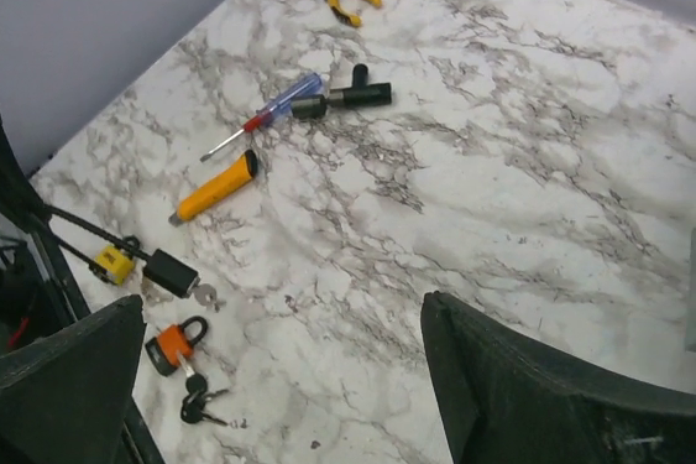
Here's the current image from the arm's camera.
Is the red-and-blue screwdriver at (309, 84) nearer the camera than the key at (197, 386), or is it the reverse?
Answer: the key
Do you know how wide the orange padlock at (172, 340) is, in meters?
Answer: 0.043 meters
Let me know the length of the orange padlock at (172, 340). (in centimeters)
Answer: 7.0 centimeters
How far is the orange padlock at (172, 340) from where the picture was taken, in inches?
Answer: 21.2 inches
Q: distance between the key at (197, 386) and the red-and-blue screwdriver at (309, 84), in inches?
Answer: 15.8 inches
